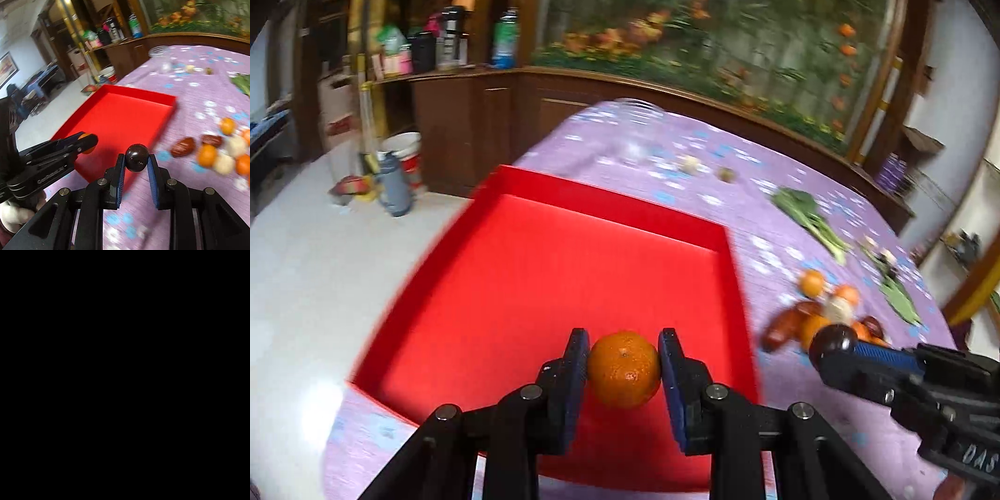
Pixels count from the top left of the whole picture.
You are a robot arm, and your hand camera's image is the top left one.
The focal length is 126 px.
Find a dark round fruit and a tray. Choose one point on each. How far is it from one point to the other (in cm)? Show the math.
Dark round fruit: pixel (136, 157), depth ≈ 11.0 cm
Tray: pixel (120, 114), depth ≈ 31.1 cm
Gap across the image ≈ 6.6 cm
Depth gap = 31.1 - 11.0 = 20.1 cm
Total distance = sqrt(gap across the image^2 + depth gap^2) = sqrt(6.6^2 + 20.1^2) = 21.2 cm
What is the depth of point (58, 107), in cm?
234.0
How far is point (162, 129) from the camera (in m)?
0.230
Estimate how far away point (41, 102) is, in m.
2.761
